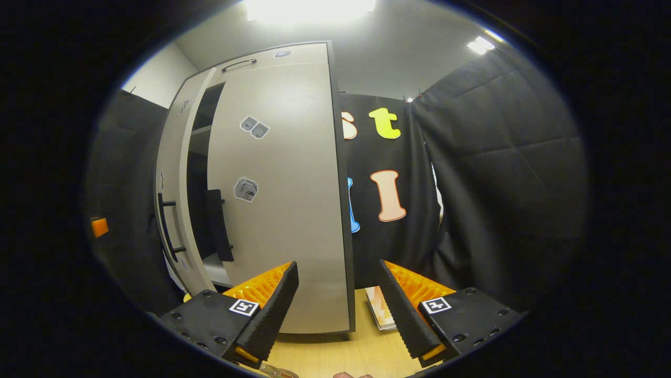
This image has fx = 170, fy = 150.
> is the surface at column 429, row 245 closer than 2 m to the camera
yes
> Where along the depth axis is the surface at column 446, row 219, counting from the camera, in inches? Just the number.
32.4
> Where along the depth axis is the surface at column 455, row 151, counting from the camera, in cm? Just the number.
71.2
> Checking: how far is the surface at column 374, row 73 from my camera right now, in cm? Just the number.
108.5
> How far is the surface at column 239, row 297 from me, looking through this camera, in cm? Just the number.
7.2
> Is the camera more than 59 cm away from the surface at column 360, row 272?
yes
